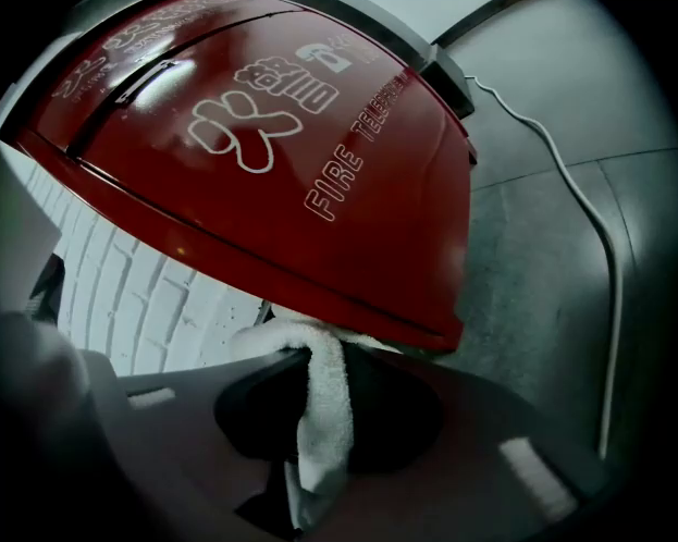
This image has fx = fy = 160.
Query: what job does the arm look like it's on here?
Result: It looks like it's wiping down the red box with a white cloth.
Query: Would you say the spot at pixel (331, 331) sits under 4 cm away from the camera? (yes/no)
Result: no
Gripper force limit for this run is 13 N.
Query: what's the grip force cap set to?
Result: The grip force cap is 13 N.
Query: Estimate the distance from the camera to the red fire extinguisher box located at (260, 155). Give it in centimeters.
Result: roughly 6 cm
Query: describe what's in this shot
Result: A glossy red box with white Chinese and English lettering fills the upper part, with white brickwork at left, a pale cable on a grey surface at right, and a white cloth at the dark gripper below.
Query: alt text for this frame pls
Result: Fisheye wrist view of a gripper with a white cloth by a red cabinet with white lettering.
